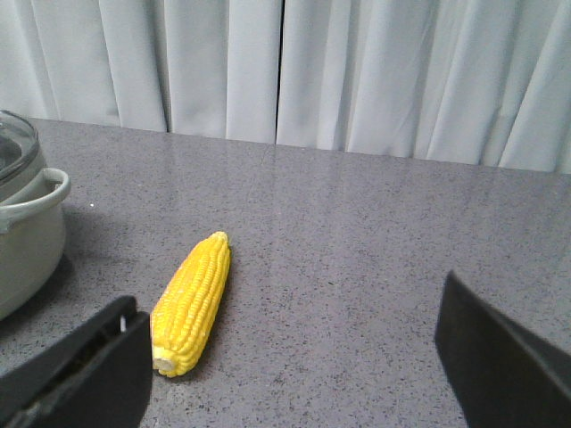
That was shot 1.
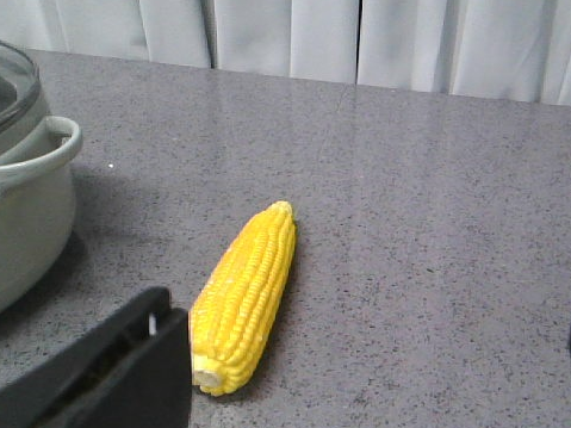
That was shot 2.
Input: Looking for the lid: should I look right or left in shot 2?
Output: left
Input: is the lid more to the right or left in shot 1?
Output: left
